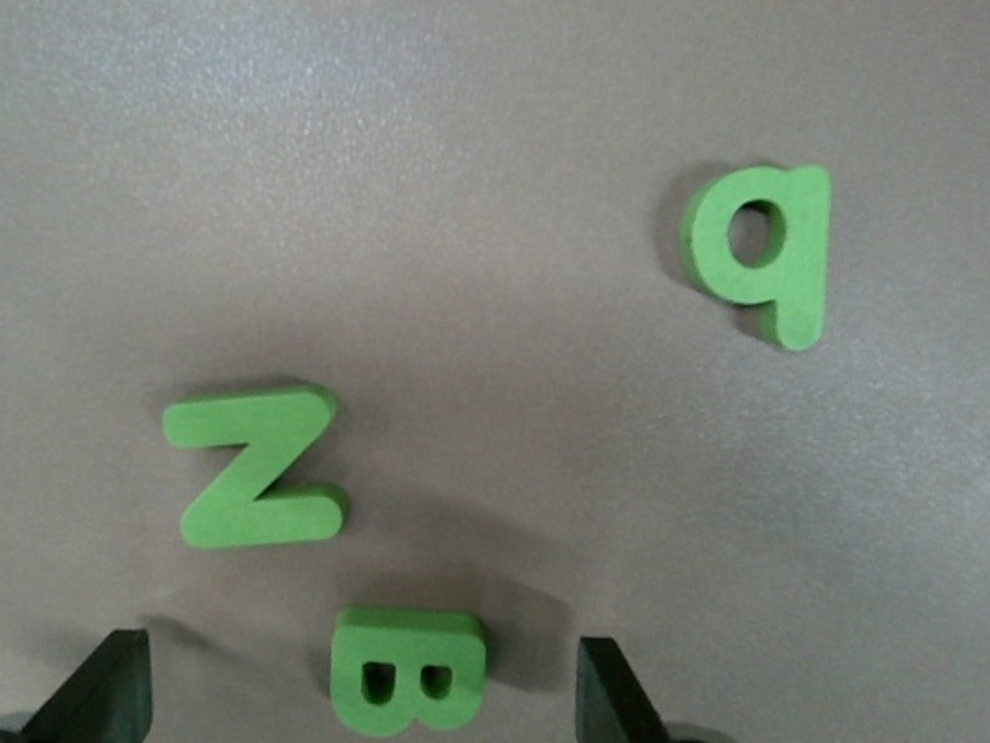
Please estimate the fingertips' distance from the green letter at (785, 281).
About 119mm.
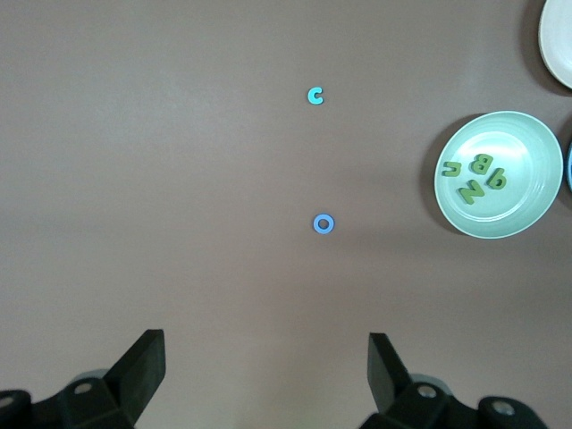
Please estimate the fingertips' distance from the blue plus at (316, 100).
About 443mm.
